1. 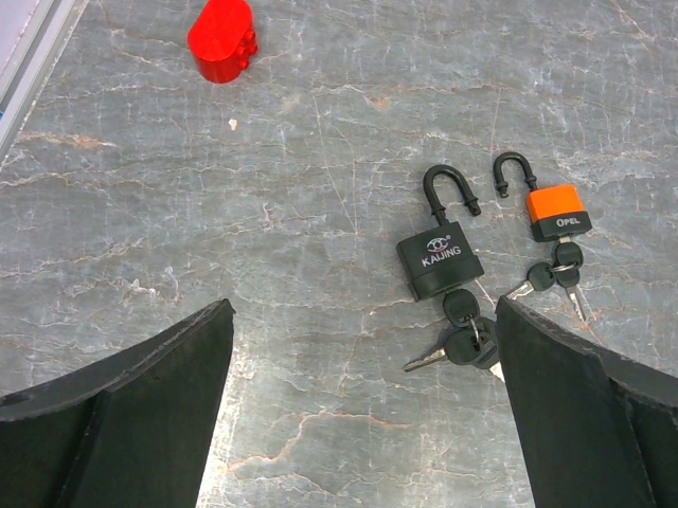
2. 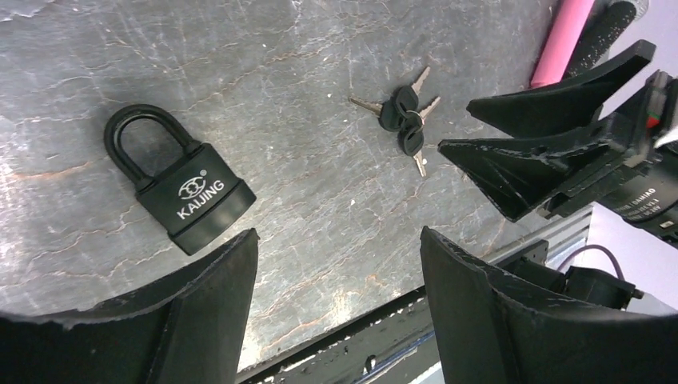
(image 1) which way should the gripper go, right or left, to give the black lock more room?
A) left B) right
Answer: A)
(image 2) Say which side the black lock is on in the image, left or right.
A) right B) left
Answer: B)
